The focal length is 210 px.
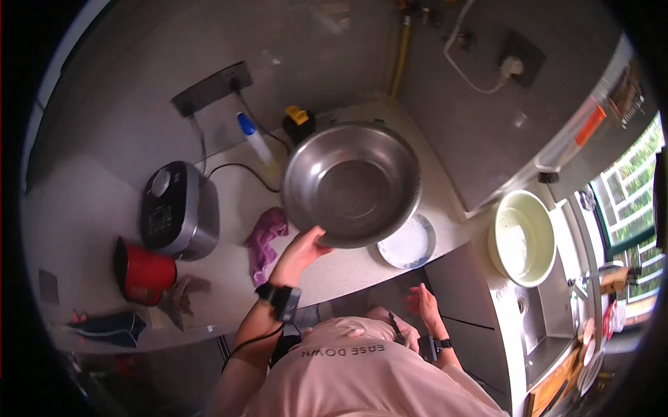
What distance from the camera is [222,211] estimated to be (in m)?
0.66

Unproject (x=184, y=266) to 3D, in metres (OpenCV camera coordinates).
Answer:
(-0.555, 0.225, 0.565)

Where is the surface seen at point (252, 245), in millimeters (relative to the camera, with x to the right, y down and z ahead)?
(-289, 139, 617)

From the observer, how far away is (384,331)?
422mm

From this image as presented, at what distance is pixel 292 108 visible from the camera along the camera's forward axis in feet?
1.81

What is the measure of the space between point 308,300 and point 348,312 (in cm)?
74.6

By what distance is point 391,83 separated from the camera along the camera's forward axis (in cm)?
66.7

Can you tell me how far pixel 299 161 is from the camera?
1.758 feet

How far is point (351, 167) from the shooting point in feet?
2.01

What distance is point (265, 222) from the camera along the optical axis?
2.079 feet

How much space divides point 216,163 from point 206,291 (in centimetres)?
47.6

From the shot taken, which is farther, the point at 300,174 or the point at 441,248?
the point at 441,248

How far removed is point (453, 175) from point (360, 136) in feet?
1.19

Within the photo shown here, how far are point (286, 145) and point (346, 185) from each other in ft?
1.02

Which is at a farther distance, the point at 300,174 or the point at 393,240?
the point at 393,240

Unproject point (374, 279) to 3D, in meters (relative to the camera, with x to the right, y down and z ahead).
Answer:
(0.086, 0.225, 0.583)

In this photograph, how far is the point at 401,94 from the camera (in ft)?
2.21

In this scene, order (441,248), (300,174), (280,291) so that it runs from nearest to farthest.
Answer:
(280,291) < (300,174) < (441,248)

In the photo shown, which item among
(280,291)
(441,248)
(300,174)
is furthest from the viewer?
(441,248)

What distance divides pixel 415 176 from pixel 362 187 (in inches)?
6.56

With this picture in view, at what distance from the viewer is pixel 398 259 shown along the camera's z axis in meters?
0.59

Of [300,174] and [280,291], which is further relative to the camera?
[300,174]

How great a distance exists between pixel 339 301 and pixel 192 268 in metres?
0.86
